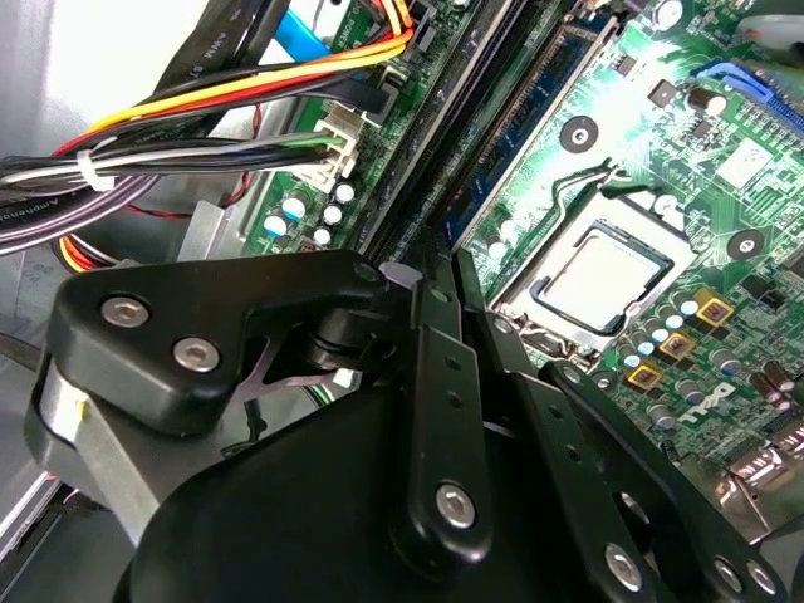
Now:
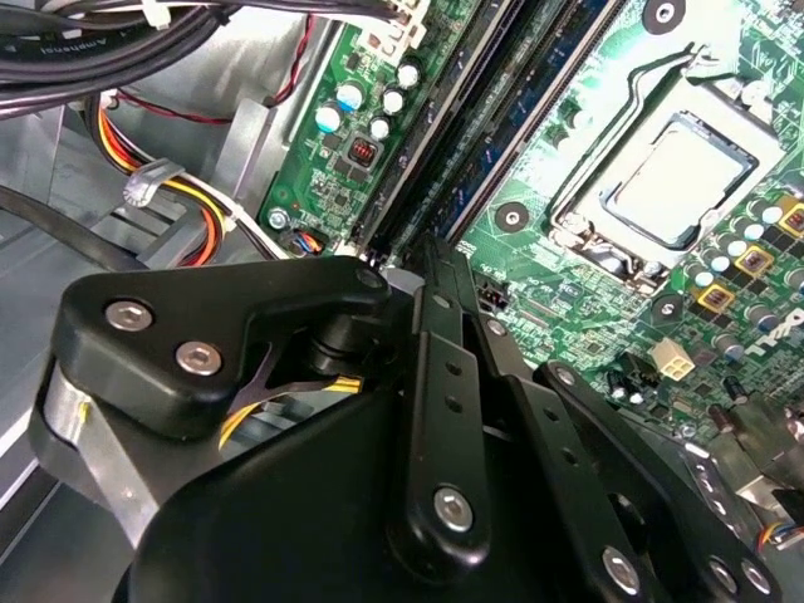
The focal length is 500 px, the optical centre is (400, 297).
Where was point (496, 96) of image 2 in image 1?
[431, 203]
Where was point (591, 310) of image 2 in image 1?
hidden
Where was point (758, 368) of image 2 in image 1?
[691, 433]
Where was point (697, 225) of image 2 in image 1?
[623, 315]
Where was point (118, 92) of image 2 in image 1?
hidden
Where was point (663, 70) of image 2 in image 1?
[581, 185]
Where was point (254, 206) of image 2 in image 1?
hidden
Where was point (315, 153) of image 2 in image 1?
[268, 249]
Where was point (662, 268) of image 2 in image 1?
[594, 350]
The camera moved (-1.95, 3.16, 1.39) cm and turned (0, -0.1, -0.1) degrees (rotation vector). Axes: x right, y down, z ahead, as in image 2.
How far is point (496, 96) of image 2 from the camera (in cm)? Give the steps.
In image 1: (431, 203)
Lens distortion: small
With the camera's turn undone = (431, 203) rotated by (0, 0.1, 0.1) degrees = (432, 203)
Shift in y = 203 − 96 = 107 px
Pixels from centre = 203 − 297 = -94 px
Depth = (focal length × move down − pixels from centre × move ahead) ÷ shift = (500 × 3.16 − (-94) × 1.39) ÷ 107 = (1580 − (-130.66)) ÷ 107 = 1710.66 ÷ 107 = 16.0 cm
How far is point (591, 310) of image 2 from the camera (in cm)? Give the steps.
In image 1: hidden, so can't triangulate
Estimated depth ≈ 19.9 cm
